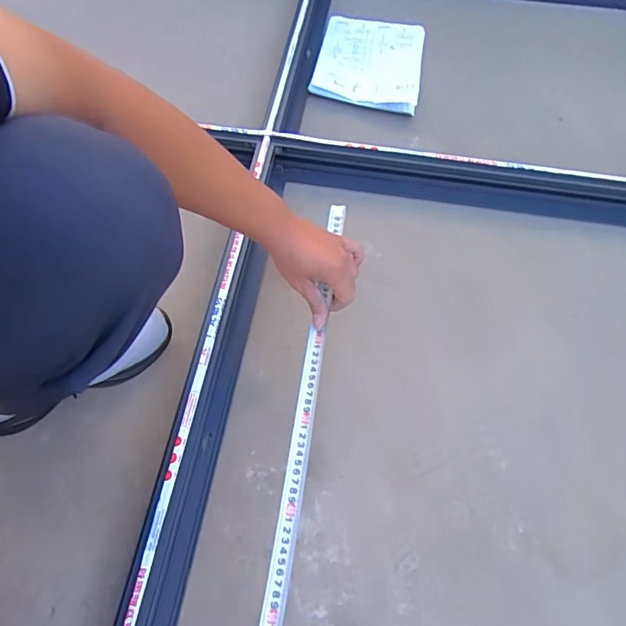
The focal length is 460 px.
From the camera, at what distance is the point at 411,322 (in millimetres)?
709

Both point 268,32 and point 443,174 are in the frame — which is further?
point 268,32

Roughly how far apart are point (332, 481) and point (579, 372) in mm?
396

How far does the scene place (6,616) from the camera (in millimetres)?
548

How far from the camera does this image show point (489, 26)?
1003 millimetres

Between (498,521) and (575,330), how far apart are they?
0.307 metres

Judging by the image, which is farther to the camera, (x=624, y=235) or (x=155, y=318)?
(x=624, y=235)

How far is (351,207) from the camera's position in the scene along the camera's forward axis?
2.597 feet

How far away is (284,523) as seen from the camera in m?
0.496

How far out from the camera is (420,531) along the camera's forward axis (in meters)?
0.589

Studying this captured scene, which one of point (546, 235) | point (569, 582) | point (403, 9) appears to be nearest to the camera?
point (569, 582)

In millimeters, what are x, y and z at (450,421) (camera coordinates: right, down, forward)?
(195, 153, 651)

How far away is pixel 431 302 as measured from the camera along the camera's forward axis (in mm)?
718

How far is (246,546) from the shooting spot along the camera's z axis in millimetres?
578

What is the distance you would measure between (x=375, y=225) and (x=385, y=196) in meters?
0.078

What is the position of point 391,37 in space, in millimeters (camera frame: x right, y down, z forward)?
(171, -599, 996)

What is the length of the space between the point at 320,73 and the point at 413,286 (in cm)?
48.5

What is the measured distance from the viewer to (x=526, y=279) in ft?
2.382

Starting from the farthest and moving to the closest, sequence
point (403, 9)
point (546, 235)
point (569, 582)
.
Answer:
point (403, 9), point (546, 235), point (569, 582)

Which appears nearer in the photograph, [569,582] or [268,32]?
[569,582]

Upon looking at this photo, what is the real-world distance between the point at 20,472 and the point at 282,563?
14.93 inches

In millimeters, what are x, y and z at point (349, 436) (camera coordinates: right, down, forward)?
(50, 170, 635)

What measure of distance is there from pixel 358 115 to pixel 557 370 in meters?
0.598
